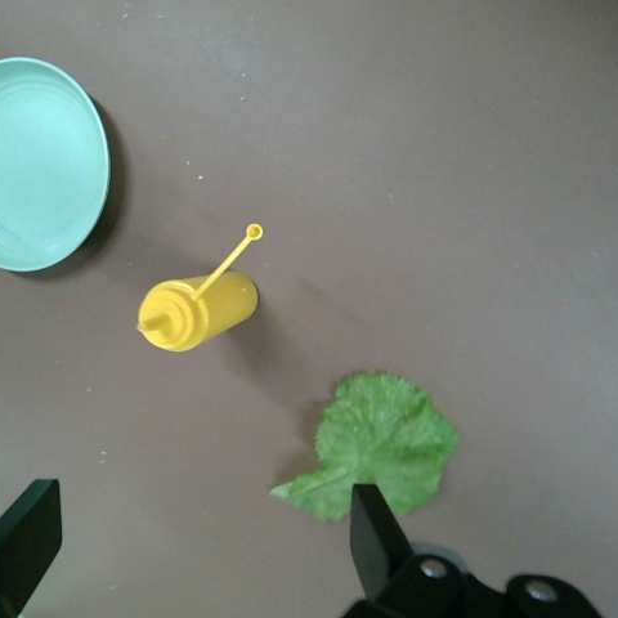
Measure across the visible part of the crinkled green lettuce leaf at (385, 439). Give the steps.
True size ≈ 14.0 cm
Opposite edges: (336, 519), (417, 389)
Size in the image = √((417 - 336)² + (519 - 389)²) = 153 px
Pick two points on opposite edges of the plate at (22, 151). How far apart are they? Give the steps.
True size ≈ 19.9 cm
Opposite edges: (21, 58), (21, 271)
Size in the image = 271 - 58 = 213 px
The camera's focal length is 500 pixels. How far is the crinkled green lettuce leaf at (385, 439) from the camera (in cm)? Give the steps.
Depth = focal length · true size / size in the image = 500 · 14.0 / 153 = 45.8 cm
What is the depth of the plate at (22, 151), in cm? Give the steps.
Depth = focal length · true size / size in the image = 500 · 19.9 / 213 = 46.7 cm
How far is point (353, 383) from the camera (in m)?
0.436
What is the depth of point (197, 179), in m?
0.455
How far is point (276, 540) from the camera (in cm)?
47.6
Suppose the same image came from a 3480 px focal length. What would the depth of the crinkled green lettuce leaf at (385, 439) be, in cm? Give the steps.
Depth = focal length · true size / size in the image = 3480 · 14.0 / 153 = 318.4 cm
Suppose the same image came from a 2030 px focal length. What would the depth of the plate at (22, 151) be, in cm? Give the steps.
Depth = focal length · true size / size in the image = 2030 · 19.9 / 213 = 189.7 cm
